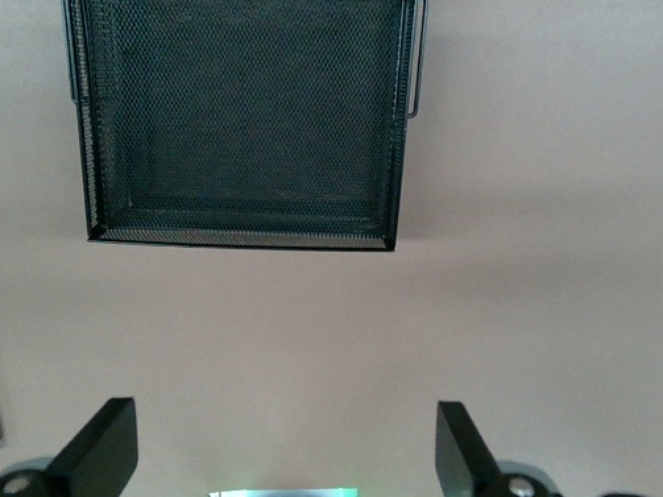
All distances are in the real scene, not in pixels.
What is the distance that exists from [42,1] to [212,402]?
476 mm

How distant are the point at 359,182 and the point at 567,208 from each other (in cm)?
24.8

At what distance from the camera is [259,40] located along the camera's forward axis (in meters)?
0.39

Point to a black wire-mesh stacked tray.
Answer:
(243, 107)

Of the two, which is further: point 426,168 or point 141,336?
point 141,336

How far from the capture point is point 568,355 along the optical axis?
2.086 feet

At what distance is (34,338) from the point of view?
1.949ft

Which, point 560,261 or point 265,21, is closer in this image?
point 265,21

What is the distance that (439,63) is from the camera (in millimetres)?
513

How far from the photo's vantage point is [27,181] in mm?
532

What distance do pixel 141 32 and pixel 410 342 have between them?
438 mm

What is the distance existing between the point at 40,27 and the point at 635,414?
827 millimetres

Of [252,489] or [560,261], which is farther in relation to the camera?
[252,489]

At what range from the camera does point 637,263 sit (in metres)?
0.60

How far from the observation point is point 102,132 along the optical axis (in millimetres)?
404

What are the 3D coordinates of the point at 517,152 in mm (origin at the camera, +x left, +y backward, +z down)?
(-200, -548, -104)

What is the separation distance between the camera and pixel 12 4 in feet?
1.56

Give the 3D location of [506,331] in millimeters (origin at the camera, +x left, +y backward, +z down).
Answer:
(-211, -620, 100)
